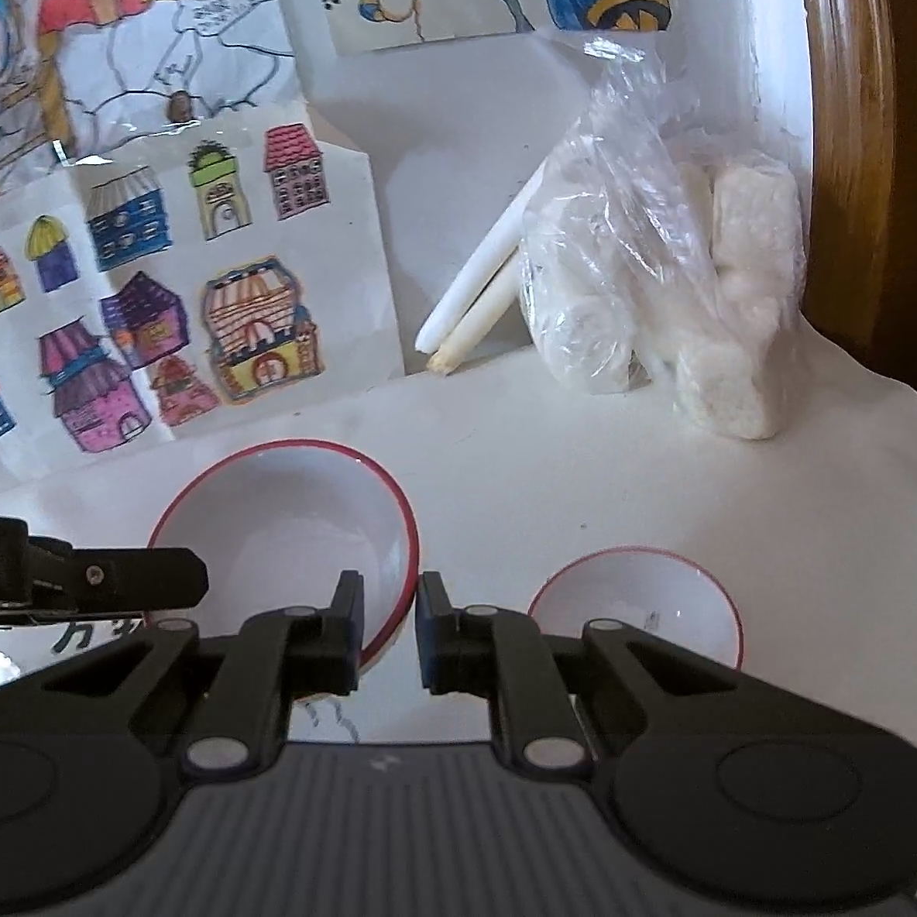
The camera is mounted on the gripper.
Q1. Is the strip of image to the left of the smaller red-rimmed white bowl seen at [283, 516] narrower than the strip to its right?
A1. Yes

Q2. Would cropping away the right half of the photo leave the coloured house drawing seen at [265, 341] in it?
A2. Yes

Q3. From the viewpoint of someone looking back toward the camera, is the coloured house drawing on their left or right?
A3. Right

